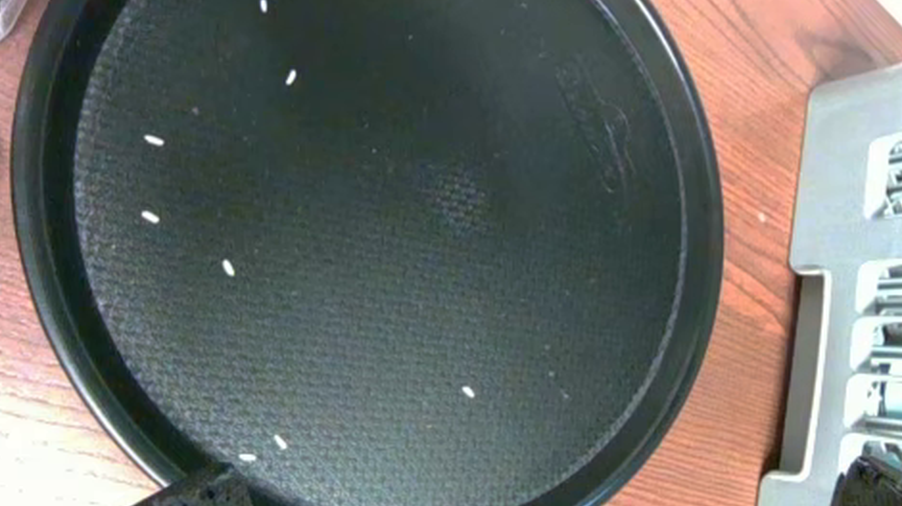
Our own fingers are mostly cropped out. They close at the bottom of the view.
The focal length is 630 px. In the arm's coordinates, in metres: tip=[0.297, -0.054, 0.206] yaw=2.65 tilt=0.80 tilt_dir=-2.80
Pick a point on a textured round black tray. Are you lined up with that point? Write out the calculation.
Textured round black tray: at (386, 215)
Going straight down, the gripper lands at: (263, 390)
Error right in the image ≈ 0.051 m
Error up in the image ≈ 0.082 m
Image right, in the arm's axes = (cos(yaw), sin(yaw)) = (cos(2.65), sin(2.65)) = (-0.882, 0.472)
Image up, in the arm's axes = (-sin(yaw), cos(yaw)) = (-0.472, -0.882)
Move = error right · image right + error up · image up = 0.051 · (-0.882, 0.472) + 0.082 · (-0.472, -0.882) = (-0.084, -0.048) m
Target = tip + move = (0.297, -0.054) + (-0.084, -0.048) = (0.213, -0.102) m
Distance to move = √((-0.084)² + (-0.048)²) = 0.097 m
Lined up (within 0.02 m)? 0.097 ≥ 0.02, so no
